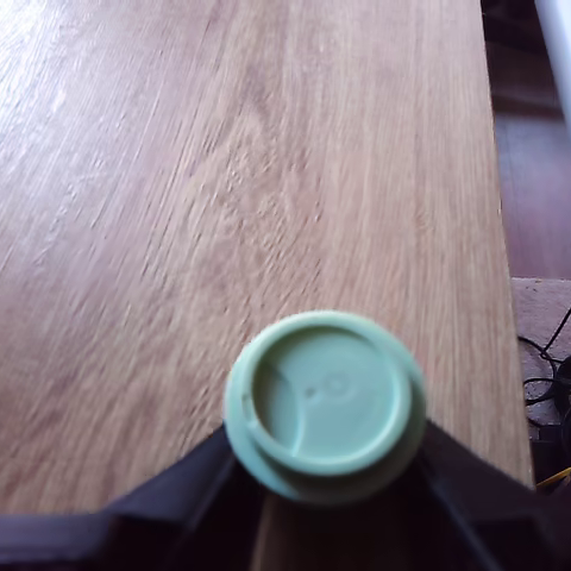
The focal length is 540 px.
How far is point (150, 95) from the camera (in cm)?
20.6
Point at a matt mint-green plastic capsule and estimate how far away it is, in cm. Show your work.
Pixel: (325, 405)
Edge pixels: (324, 311), (324, 506)
Span in the image = 506 - 311 = 195 px
Actual span ≈ 3.1 cm
Distance = focal length * actual span / span in the image = 540 * 3.1 / 195 = 8.6 cm
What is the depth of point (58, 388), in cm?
14.2
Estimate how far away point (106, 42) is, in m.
0.226
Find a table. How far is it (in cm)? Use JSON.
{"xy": [155, 237], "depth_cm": 16.9}
